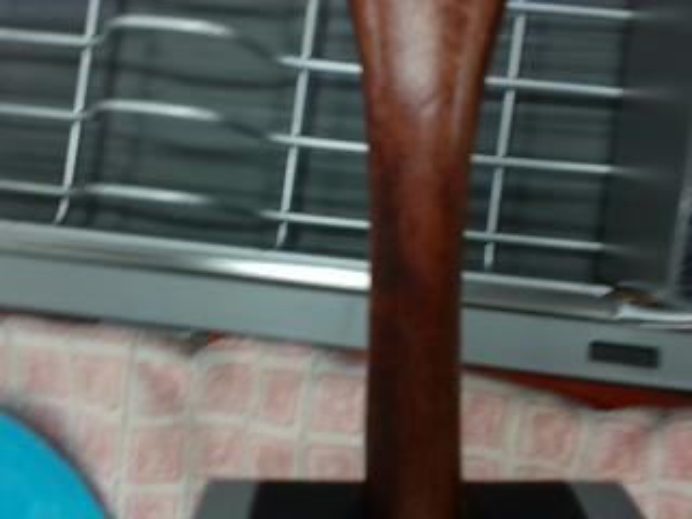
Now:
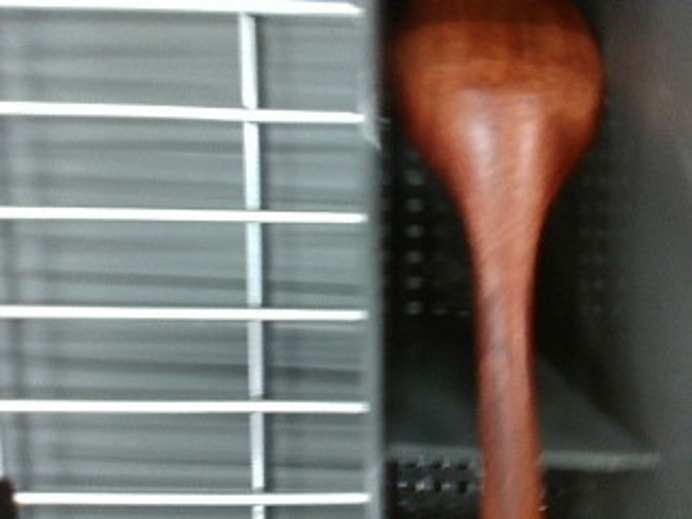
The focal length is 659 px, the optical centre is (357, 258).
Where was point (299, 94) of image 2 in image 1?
out of view
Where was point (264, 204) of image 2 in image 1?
out of view
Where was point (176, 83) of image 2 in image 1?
out of view
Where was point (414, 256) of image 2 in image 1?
out of view
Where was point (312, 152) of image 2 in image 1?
out of view
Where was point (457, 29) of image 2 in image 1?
out of view
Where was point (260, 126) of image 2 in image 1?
out of view
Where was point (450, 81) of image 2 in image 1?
out of view
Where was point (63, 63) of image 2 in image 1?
out of view
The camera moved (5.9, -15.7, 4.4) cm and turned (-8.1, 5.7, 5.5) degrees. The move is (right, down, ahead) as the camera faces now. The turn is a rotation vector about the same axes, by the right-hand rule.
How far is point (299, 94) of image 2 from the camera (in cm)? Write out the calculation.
Match in image 1: out of view, so can't triangulate
Depth by eye: about 20.8 cm
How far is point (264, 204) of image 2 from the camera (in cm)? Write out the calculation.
Match in image 1: out of view, so can't triangulate
Depth by eye: about 21.4 cm
